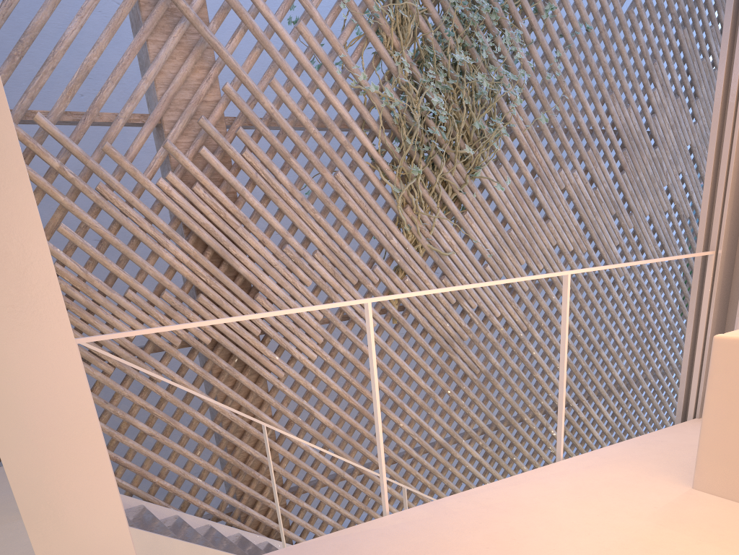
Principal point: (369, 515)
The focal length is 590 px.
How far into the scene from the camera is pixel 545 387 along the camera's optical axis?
12.1ft

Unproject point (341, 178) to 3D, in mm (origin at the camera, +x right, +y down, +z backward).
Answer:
(-118, -1436, -2523)

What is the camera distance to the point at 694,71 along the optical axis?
3631 millimetres

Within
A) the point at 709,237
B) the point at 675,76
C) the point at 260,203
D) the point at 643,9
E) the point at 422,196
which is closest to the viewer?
the point at 709,237

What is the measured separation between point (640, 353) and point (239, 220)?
3129mm

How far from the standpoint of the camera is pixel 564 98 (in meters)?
3.18

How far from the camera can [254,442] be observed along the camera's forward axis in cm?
274

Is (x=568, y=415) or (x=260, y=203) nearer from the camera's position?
(x=260, y=203)

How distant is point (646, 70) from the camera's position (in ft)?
11.4

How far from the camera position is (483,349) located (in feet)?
10.8

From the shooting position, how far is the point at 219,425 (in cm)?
266

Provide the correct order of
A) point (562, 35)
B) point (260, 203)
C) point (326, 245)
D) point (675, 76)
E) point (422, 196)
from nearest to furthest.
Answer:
point (260, 203) < point (326, 245) < point (422, 196) < point (562, 35) < point (675, 76)

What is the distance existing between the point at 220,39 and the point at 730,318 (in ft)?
10.8

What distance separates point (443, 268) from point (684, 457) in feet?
5.97

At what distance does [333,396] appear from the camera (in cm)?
445

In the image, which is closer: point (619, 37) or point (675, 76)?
point (619, 37)

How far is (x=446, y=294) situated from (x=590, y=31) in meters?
1.57

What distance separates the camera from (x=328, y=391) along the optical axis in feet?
9.37

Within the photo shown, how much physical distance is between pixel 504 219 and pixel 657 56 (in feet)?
4.67

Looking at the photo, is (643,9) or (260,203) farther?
(643,9)

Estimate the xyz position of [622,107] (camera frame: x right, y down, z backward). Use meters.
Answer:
(1.44, -2.32, -3.37)

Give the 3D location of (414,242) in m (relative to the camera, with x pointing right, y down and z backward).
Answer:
(0.22, -1.33, -2.89)

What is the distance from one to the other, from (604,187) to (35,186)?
319cm
